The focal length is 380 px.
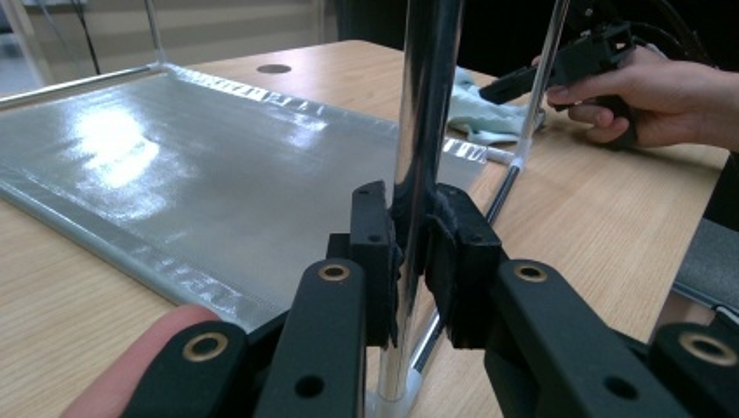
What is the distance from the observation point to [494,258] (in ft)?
0.257

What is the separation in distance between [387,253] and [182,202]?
0.763 ft

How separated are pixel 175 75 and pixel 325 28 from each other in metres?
1.555

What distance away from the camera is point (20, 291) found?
196 mm

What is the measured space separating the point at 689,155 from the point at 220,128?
471 millimetres

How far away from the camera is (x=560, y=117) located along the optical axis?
0.450m

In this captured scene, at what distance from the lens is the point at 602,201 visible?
30.0 cm

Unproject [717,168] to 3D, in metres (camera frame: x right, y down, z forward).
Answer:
(0.334, -0.040, 0.361)

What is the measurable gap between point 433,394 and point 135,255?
0.605 feet

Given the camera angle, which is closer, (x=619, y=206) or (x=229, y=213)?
(x=229, y=213)

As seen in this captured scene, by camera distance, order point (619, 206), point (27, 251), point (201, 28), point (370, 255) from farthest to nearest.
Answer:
point (201, 28) → point (619, 206) → point (27, 251) → point (370, 255)

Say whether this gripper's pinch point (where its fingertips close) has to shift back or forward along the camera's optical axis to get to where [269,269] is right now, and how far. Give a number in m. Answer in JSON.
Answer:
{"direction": "forward", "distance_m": 0.108}

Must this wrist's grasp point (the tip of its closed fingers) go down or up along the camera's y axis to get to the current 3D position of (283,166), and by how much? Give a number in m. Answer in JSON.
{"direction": "up", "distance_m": 0.038}

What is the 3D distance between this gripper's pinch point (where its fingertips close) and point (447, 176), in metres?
0.215

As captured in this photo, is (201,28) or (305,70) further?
(201,28)

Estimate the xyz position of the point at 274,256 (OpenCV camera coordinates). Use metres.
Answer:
(-0.057, 0.029, 0.228)

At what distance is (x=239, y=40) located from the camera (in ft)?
5.508

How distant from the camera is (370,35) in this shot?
1.517 metres

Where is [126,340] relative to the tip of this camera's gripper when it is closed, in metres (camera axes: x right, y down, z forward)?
(-0.124, 0.060, 0.065)

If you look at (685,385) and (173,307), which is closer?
(685,385)

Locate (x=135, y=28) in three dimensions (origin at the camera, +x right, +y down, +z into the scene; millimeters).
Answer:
(-865, -667, 1385)

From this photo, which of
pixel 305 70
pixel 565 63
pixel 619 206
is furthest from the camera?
pixel 305 70

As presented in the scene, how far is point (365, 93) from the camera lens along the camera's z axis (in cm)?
48.0

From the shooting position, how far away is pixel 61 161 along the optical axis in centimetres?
30.4

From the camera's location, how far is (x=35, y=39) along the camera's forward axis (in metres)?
1.214

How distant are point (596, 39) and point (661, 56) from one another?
6.7cm

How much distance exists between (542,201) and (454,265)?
0.805ft
